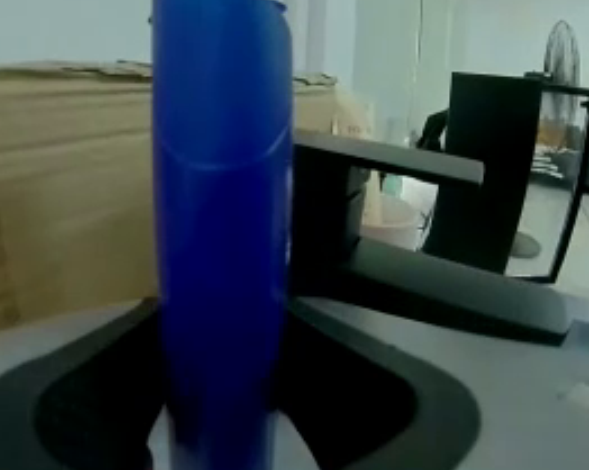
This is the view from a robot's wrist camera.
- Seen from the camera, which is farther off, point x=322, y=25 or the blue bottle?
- Point x=322, y=25.
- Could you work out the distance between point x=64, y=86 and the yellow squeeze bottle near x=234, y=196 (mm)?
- I don't see the yellow squeeze bottle anywhere in the frame.
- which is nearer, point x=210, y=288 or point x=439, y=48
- Point x=210, y=288.
